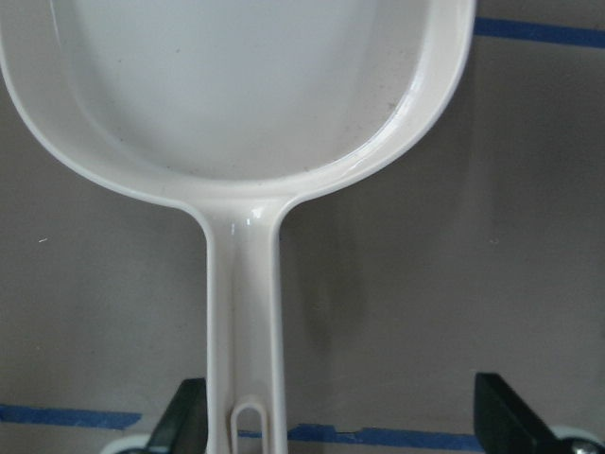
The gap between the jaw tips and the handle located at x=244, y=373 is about 3.0 in.
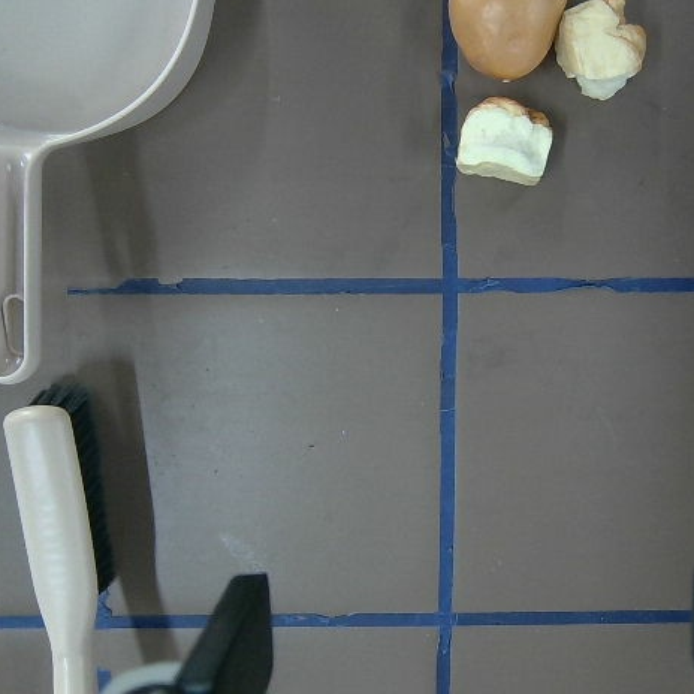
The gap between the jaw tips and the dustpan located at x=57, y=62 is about 16.8 in.
